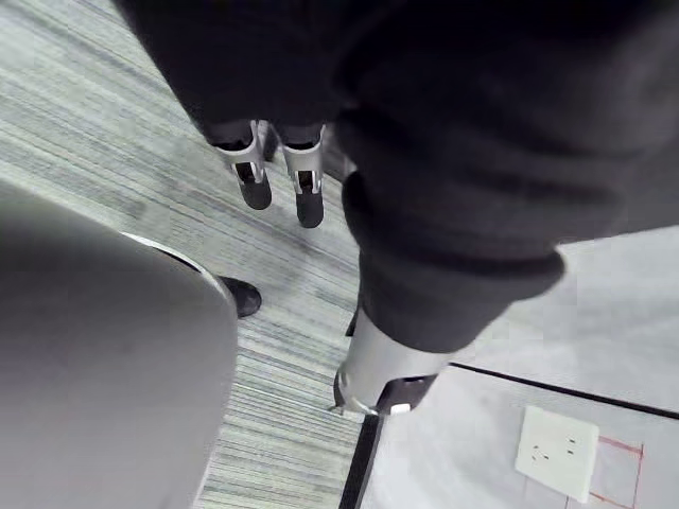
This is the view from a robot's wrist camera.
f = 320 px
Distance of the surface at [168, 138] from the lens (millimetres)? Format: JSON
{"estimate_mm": 548}
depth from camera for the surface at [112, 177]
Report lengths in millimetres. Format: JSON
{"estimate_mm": 513}
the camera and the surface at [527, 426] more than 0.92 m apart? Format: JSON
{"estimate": false}
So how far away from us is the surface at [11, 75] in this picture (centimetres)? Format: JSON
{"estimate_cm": 46.9}
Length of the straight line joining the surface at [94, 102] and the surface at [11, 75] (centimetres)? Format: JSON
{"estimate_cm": 11.4}
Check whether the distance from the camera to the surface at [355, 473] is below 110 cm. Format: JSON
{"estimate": true}
